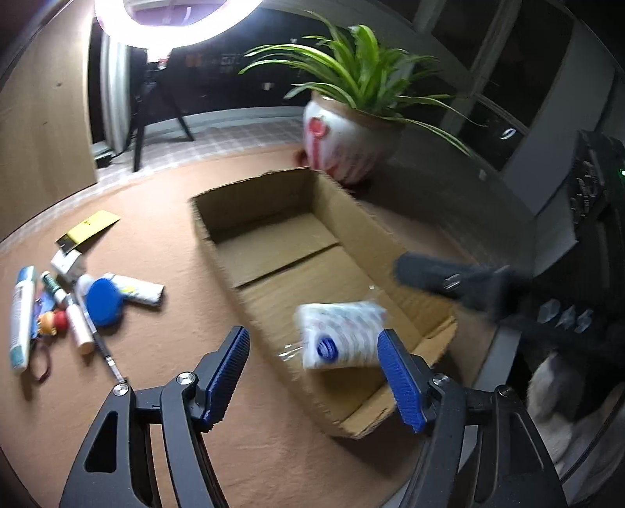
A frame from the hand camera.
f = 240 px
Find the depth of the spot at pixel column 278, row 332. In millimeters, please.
224 millimeters
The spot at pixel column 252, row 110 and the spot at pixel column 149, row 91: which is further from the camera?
The spot at pixel column 252, row 110
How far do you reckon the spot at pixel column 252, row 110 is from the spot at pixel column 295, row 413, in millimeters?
652 millimeters
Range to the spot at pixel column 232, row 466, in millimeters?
140 millimeters
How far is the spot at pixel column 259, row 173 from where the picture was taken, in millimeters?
375 millimeters
